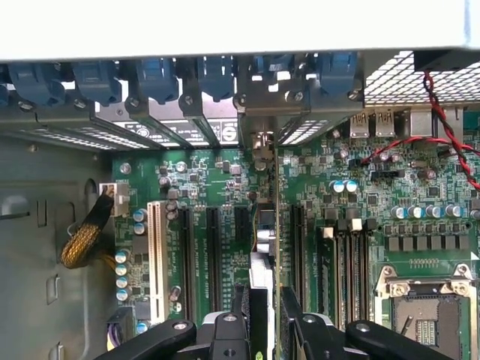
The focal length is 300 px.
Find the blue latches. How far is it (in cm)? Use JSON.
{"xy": [157, 78], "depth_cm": 9.6}
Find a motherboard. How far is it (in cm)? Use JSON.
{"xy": [374, 187], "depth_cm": 21.9}
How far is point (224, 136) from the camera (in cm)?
21.8
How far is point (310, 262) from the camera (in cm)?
21.9
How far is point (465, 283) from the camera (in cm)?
21.5
